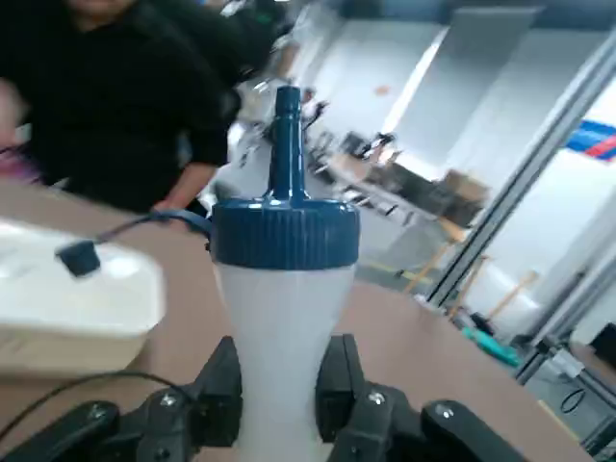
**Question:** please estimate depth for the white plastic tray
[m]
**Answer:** 0.258 m

